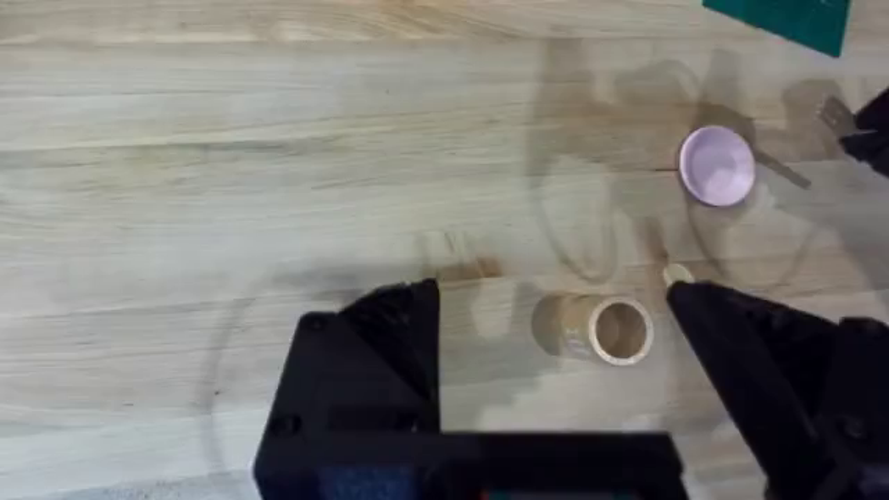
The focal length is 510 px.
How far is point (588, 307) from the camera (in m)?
0.42
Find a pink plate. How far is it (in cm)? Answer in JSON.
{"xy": [717, 165], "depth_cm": 49.8}
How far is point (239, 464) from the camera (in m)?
0.41
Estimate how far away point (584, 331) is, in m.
0.42
